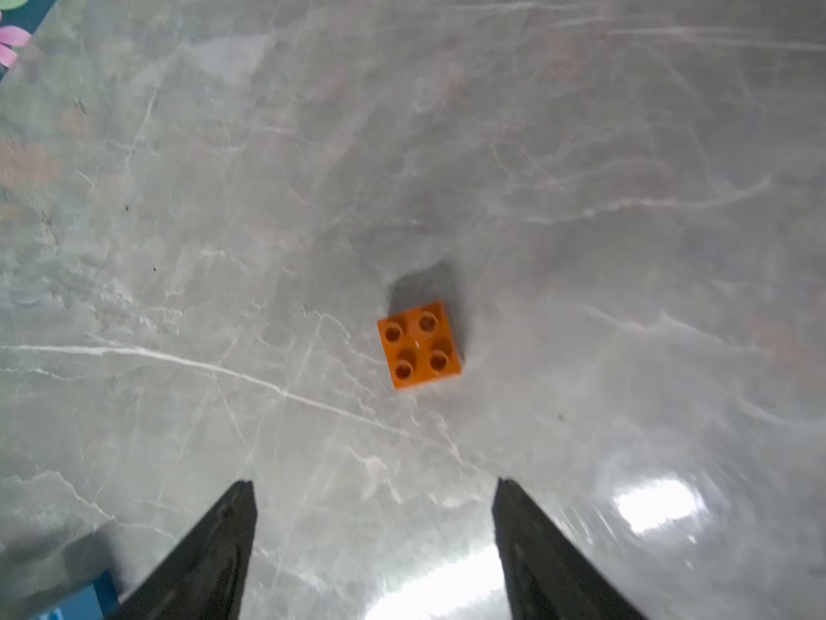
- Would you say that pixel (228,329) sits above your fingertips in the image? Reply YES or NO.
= YES
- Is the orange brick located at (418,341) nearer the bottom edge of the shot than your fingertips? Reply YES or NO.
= NO
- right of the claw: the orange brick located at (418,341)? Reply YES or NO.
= YES
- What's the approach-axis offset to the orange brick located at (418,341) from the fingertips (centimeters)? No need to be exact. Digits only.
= 7
